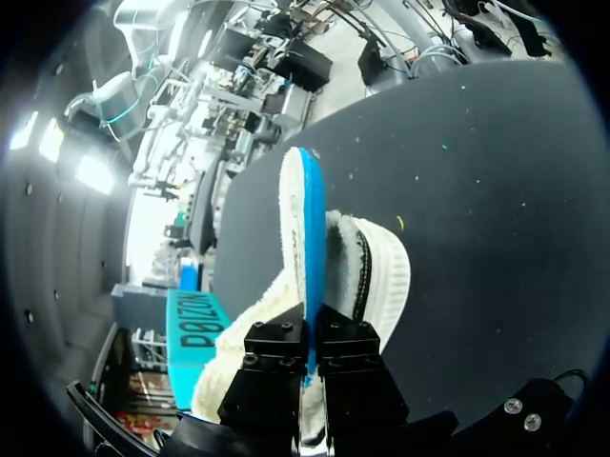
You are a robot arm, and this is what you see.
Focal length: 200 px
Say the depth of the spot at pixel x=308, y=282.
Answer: About 9.2 cm from the camera.
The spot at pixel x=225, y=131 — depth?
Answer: Close to 317.2 cm.
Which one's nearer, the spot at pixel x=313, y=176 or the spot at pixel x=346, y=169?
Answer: I'd say the spot at pixel x=313, y=176.
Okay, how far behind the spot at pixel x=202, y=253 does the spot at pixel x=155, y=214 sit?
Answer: The spot at pixel x=155, y=214 is 270.1 cm farther back.
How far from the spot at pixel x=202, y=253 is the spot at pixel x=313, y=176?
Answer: I get 122.1 cm.
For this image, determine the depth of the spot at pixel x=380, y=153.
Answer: That's 16.9 cm.
